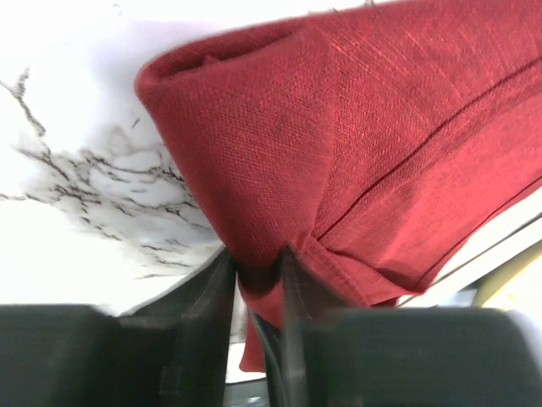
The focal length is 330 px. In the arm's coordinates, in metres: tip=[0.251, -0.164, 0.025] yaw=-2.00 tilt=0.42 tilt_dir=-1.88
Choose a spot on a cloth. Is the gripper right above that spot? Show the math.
Cloth: pixel (358, 137)
Where the gripper would land: (259, 249)
Offset right in the picture: about 0.048 m
Offset up in the picture: about 0.042 m
Picture right, in the arm's axes = (cos(yaw), sin(yaw)) = (cos(-2.00), sin(-2.00)) = (-0.416, -0.909)
Picture up, in the arm's axes = (-sin(yaw), cos(yaw)) = (0.909, -0.416)
Move = offset right * picture right + offset up * picture up = 0.048 * (-0.416, -0.909) + 0.042 * (0.909, -0.416) = (0.018, -0.061) m
New position = tip + move = (0.251, -0.164) + (0.018, -0.061) = (0.269, -0.225) m
Length of the move = sqrt(0.018^2 + (-0.061)^2) = 0.064 m
Lined up (within 0.02 m)? 0.064 >= 0.02, so no
